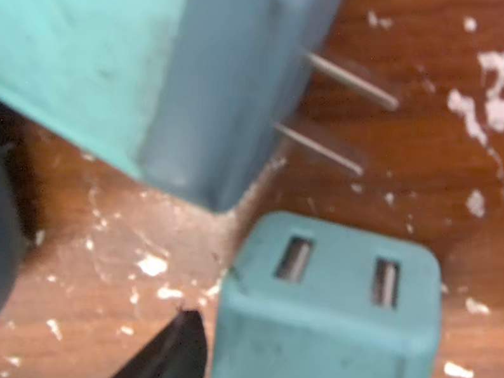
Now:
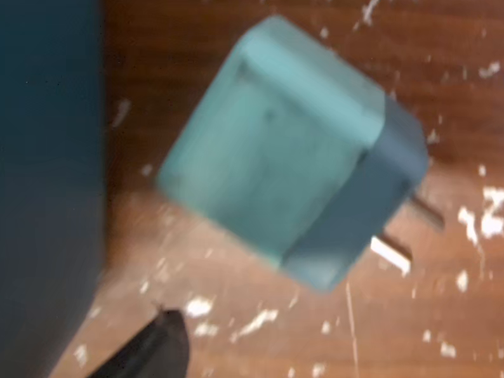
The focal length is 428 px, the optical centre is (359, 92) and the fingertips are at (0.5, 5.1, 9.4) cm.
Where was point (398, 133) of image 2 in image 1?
out of view
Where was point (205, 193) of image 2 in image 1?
[10, 76]
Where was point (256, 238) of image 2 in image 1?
[93, 136]
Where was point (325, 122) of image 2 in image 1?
out of view
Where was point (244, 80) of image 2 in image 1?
out of view
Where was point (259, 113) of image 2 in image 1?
out of view
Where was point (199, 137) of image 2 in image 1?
out of view
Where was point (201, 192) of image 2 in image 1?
[4, 75]
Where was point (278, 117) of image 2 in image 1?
out of view
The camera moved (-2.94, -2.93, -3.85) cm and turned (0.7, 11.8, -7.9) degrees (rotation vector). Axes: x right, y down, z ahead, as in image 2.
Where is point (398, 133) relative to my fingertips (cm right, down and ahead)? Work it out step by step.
Same point in image 1: out of view, so can't triangulate
Depth ≈ 8.9 cm
Right of the camera = (x - centre x) · depth / focal length = (398 - 359) · 8.9 / 428 = 0.8 cm
Down from the camera = (y - centre y) · depth / focal length = (133 - 92) · 8.9 / 428 = 0.9 cm
From the fingertips = (right, down, depth) - fingertips = (0.8, 0.9, 8.9) - (0.5, 5.1, 9.4) = (0.3, -4.2, -0.5) cm
If I closed now, would that point be between the fingertips? no
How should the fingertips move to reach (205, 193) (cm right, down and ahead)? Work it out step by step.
Same point in image 1: (10, 76)
Lens distortion: small
Corrected for the turn = (10, 76) rotated by (-0.7, -11.8, 7.9) degrees = (-161, 12)
Disparity in x = -161 - 205 = -366 px
Pixels from centre = -161 - 359 = -520 px
Depth = (focal length · move right - pixels from centre · move ahead) / disparity = (428 · (-2.94) - (-520) · (-3.85)) / (-366) = (-1258.32 - 2002) / (-366) = -3260.32 / (-366) = 8.9 cm
Right of the camera = (x - centre x) · depth / focal length = (205 - 359) · 8.9 / 428 = -3.2 cm
Down from the camera = (y - centre y) · depth / focal length = (193 - 92) · 8.9 / 428 = 2.1 cm
From the fingertips = (right, down, depth) - fingertips = (-3.2, 2.1, 8.9) - (0.5, 5.1, 9.4) = (-3.7, -3.0, -0.5) cm
If I closed now, would that point be between the fingertips? no
